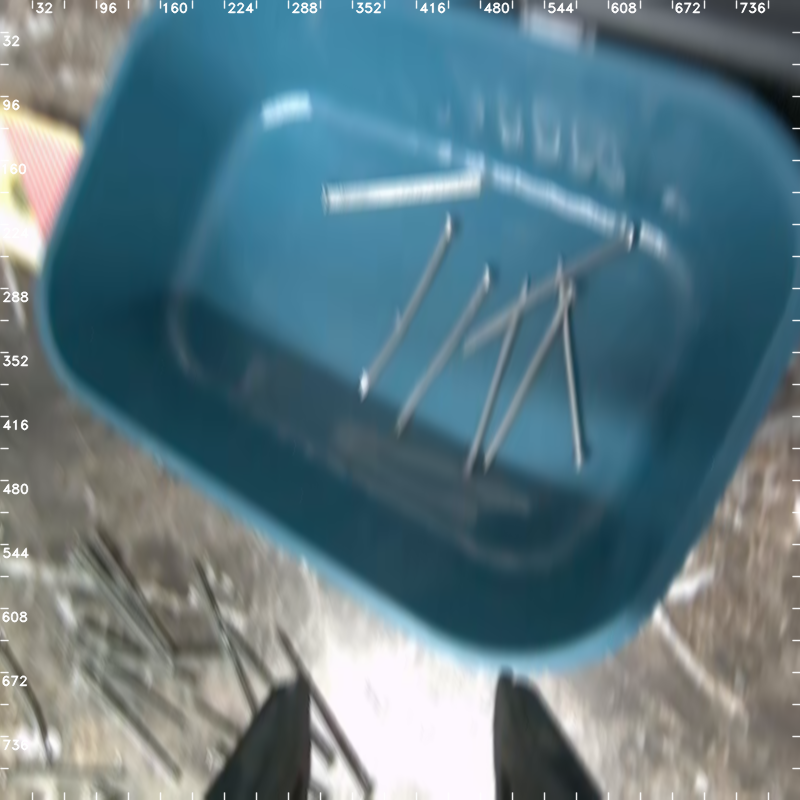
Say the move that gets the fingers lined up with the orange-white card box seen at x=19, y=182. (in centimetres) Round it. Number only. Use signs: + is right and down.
(-20, -6)
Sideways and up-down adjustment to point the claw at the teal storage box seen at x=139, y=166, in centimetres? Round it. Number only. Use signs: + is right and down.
(-11, -7)
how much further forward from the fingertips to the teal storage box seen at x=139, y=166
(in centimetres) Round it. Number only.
18
